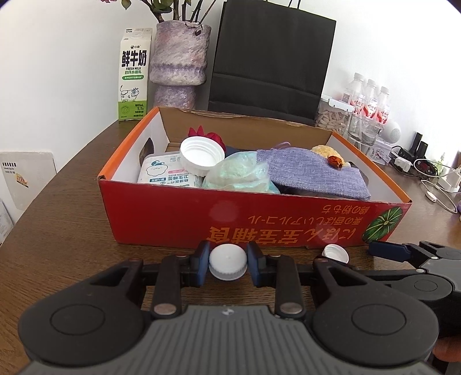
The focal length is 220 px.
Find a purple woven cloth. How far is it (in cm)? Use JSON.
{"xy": [293, 167], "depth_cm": 23.0}
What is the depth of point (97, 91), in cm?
49.4
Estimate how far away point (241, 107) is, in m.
0.45
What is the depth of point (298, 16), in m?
0.34
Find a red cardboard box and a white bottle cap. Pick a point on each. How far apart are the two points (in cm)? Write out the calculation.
Red cardboard box: at (144, 214), depth ≈ 15.6 cm
White bottle cap: at (228, 258), depth ≈ 13.8 cm
Offset in the image plane ≈ 7.0 cm
Depth offset = 15.6 − 13.8 = 1.8 cm
Distance = √(offset in the image plane² + depth offset²) = √(7.0² + 1.8²) = 7.2 cm
